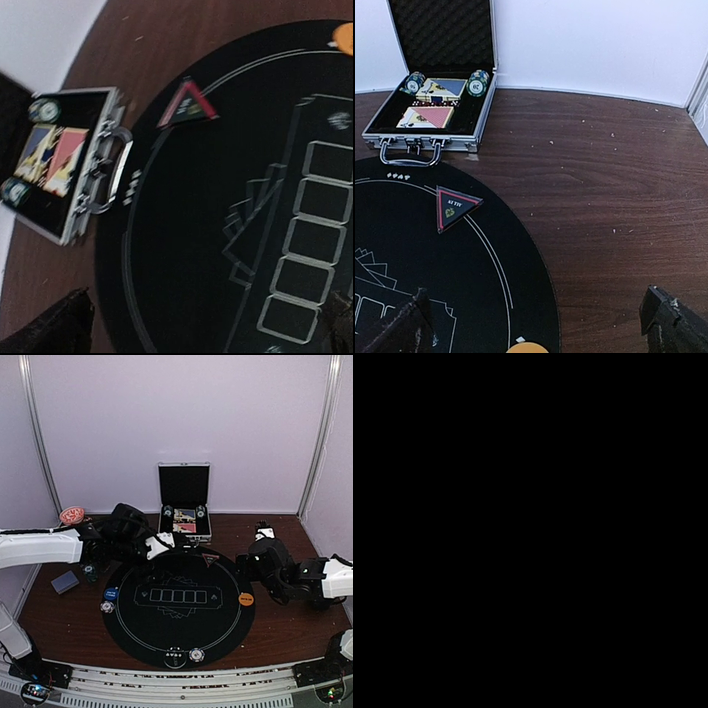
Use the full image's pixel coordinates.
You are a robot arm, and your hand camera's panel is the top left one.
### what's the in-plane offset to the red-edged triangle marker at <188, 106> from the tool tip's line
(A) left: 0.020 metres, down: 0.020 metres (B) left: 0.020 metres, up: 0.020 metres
B

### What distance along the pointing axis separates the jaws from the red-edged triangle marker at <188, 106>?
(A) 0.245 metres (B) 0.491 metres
A

